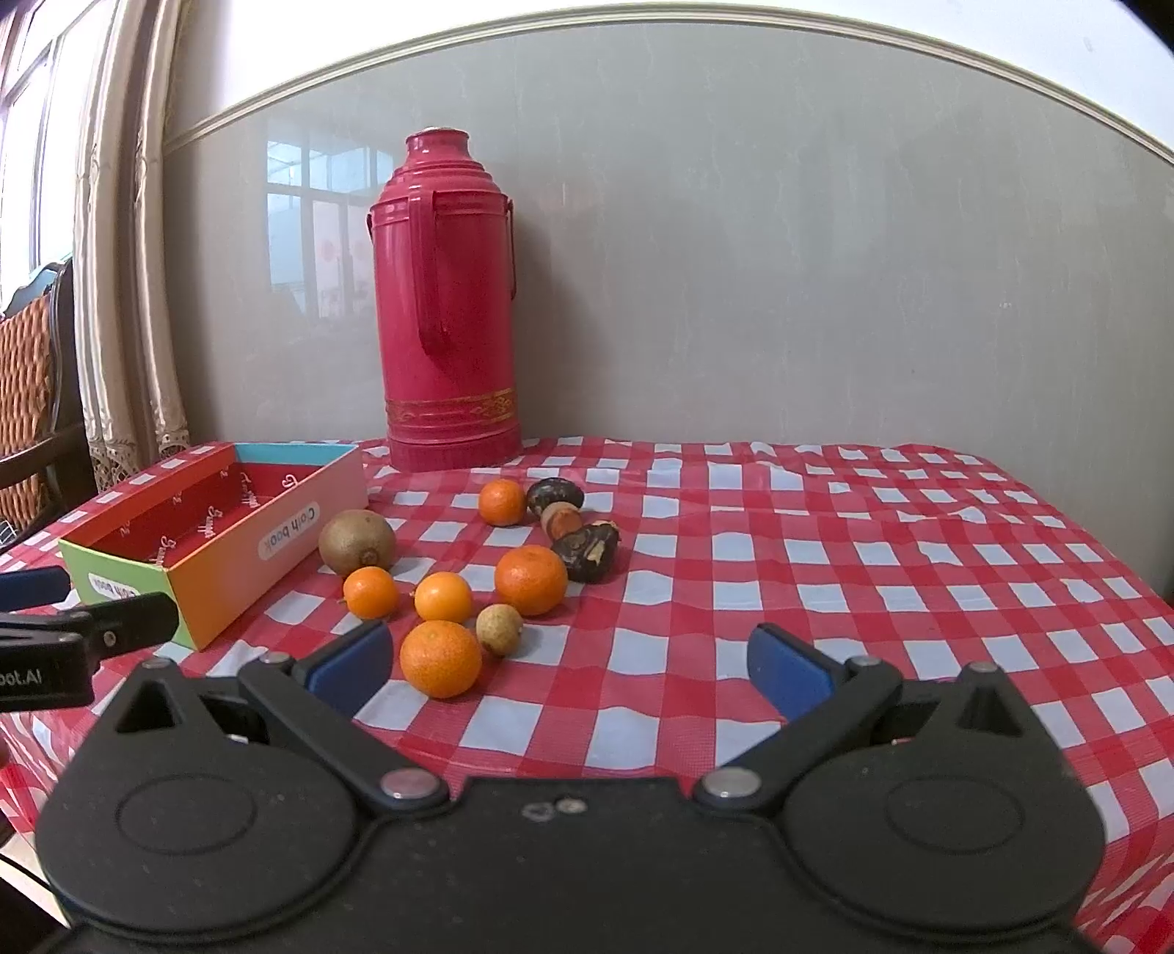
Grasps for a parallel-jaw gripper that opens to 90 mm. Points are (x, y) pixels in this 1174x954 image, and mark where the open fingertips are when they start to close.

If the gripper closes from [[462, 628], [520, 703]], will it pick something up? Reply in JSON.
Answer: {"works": false, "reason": "blocked"}

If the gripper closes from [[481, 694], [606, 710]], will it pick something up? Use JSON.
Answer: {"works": false, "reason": "misses"}

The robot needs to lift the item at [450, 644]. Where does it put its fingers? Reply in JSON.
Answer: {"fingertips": [[390, 669], [499, 684]]}

